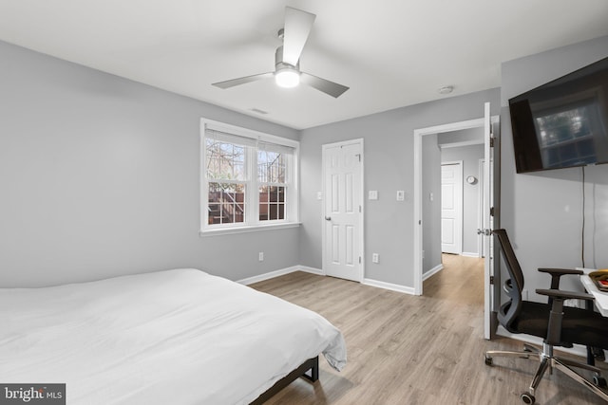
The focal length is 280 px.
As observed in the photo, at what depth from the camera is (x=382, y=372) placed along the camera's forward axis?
204 cm

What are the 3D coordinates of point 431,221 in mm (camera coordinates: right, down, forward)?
(2124, 316, 4672)

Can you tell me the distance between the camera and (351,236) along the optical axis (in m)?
4.38

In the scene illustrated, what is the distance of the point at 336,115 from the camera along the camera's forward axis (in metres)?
4.17

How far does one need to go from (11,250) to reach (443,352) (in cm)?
362

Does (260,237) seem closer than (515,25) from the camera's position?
No

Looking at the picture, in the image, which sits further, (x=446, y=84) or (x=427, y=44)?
(x=446, y=84)

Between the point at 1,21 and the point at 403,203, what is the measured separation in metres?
4.16

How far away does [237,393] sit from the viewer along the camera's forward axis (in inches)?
50.9

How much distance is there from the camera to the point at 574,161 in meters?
2.02

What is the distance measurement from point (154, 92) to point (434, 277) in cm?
470

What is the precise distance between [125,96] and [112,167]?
76 cm

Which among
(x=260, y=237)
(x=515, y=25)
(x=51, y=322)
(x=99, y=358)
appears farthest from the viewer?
(x=260, y=237)

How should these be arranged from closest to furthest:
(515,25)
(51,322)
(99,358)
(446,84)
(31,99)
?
(99,358)
(51,322)
(515,25)
(31,99)
(446,84)

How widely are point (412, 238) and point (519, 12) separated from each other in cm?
254

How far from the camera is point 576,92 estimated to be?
1.94m

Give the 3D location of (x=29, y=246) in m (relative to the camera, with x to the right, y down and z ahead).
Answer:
(-2.31, 0.37, 2.37)

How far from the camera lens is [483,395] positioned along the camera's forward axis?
1.79 metres

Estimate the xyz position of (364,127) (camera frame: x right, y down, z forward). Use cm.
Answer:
(90, -113, 421)

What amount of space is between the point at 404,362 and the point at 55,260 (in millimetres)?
3079

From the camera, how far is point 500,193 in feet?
8.76

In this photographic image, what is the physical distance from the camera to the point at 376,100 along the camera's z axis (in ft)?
11.6

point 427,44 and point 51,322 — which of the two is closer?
point 51,322
